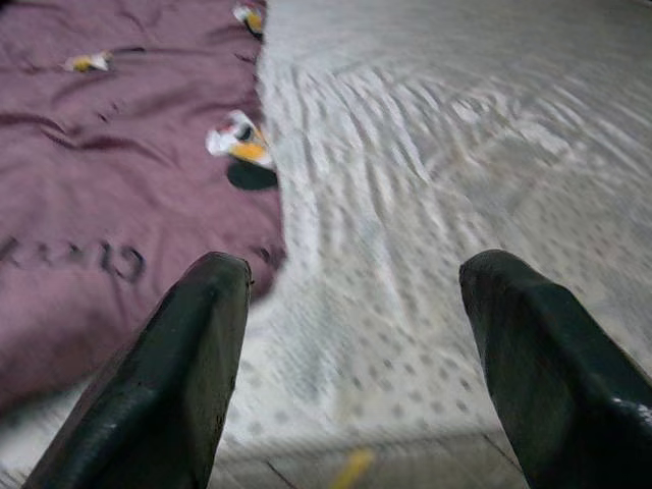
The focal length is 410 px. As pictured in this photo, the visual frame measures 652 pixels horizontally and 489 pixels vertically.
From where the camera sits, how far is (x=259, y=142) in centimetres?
46.9

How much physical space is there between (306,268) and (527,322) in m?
0.296

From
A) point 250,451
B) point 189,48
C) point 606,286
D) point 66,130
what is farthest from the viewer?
point 189,48

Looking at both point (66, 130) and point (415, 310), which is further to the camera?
point (66, 130)

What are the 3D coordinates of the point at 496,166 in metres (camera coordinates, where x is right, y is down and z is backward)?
(0.209, -0.090, -0.512)

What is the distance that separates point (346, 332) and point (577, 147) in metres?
0.454

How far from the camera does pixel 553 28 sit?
1.005 m

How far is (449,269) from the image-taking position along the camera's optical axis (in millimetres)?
376

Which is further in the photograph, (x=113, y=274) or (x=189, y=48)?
(x=189, y=48)

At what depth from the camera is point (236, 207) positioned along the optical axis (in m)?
0.385

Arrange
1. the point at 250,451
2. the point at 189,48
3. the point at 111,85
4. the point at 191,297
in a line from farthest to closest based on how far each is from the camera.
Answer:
the point at 189,48, the point at 111,85, the point at 250,451, the point at 191,297

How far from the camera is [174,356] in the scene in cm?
6.0

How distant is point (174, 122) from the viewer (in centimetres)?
48.1

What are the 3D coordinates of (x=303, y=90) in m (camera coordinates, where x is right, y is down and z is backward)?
(-0.037, -0.228, -0.631)

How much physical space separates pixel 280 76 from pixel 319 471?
577 mm

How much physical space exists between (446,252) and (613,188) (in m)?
0.262

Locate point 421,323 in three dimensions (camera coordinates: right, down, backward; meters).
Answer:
(0.074, 0.067, -0.329)

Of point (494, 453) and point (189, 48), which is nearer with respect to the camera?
point (494, 453)

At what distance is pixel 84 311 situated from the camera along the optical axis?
25.3cm

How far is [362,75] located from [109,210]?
1.584 feet

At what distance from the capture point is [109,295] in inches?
10.41

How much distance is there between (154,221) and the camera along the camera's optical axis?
338mm

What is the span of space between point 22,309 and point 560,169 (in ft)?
1.837
